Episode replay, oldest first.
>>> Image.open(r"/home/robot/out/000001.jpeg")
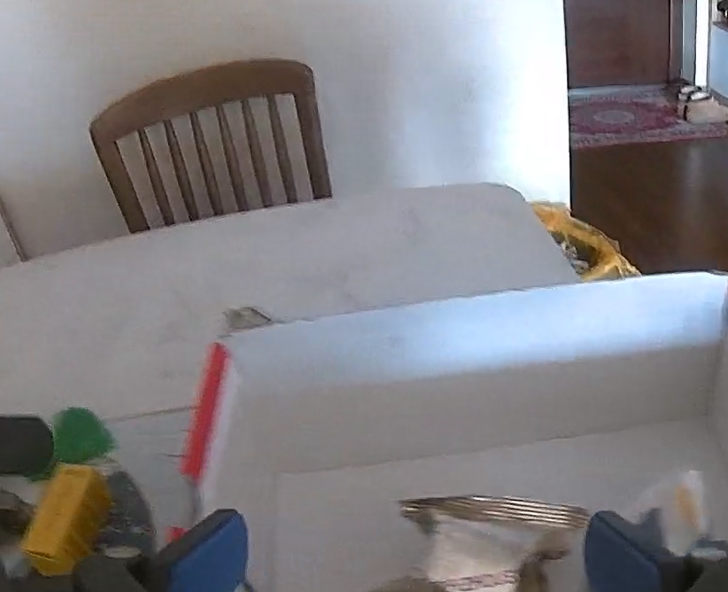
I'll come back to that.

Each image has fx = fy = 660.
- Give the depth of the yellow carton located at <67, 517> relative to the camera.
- 0.357 m
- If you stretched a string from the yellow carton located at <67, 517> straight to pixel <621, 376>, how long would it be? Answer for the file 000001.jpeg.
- 0.339 m
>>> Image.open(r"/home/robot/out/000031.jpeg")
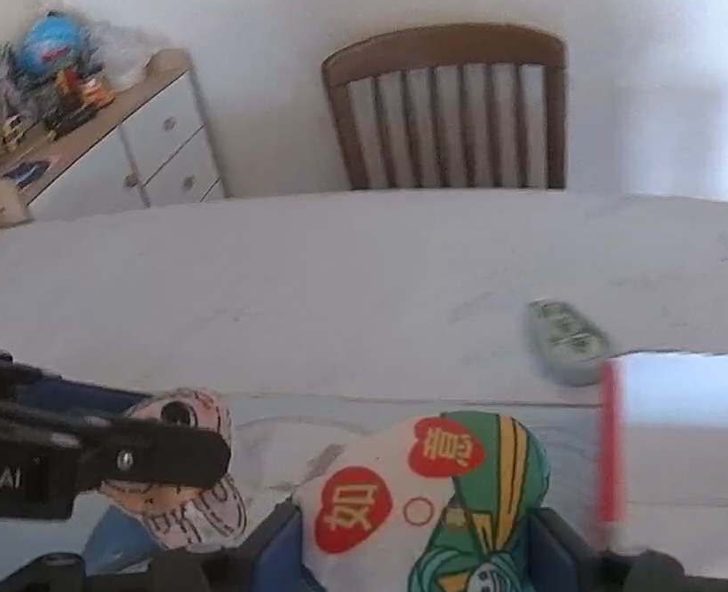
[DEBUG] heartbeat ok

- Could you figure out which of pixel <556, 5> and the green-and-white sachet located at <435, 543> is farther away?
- pixel <556, 5>
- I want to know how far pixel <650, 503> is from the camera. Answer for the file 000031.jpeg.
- 0.332 m
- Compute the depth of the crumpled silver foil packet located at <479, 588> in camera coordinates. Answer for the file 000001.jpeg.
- 0.273 m
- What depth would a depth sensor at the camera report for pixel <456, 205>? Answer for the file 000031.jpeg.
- 0.648 m
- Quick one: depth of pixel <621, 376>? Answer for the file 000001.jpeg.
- 0.352 m
